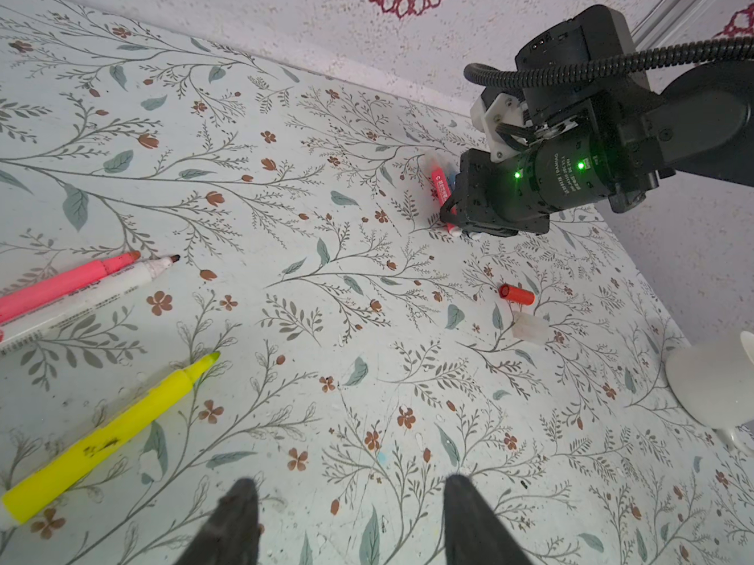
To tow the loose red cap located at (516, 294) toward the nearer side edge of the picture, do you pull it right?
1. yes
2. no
1. yes
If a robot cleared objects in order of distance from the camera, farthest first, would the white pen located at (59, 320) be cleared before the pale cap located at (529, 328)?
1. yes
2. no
2. no
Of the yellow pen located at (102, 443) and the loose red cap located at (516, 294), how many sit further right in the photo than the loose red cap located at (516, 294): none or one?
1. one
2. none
2. none
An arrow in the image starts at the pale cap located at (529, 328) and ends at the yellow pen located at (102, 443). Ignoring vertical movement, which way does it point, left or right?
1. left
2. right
1. left
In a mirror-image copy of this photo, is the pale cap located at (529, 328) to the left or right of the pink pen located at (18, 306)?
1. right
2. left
2. left
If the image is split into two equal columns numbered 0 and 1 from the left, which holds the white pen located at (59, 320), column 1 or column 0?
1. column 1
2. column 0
2. column 0
